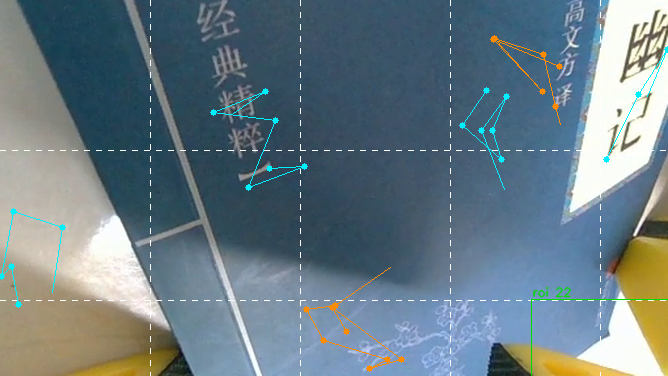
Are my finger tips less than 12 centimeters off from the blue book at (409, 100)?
Yes
